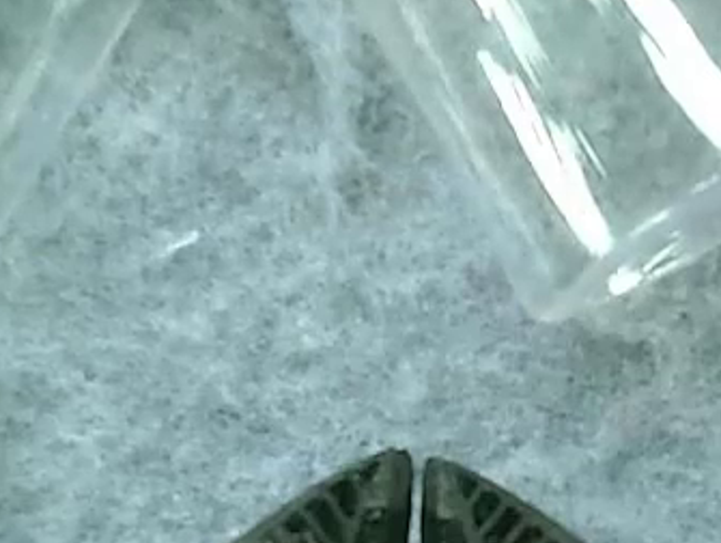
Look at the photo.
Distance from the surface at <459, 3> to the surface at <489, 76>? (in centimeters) About 1.3 centimeters apart.
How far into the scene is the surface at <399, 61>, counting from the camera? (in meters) Maybe 0.149 meters.
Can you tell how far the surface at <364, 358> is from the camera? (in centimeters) The depth is 14.2 centimeters.
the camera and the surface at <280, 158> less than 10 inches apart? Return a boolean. True
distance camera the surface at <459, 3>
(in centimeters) Approximately 14.9 centimeters.
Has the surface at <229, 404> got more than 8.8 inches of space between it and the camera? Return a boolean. False
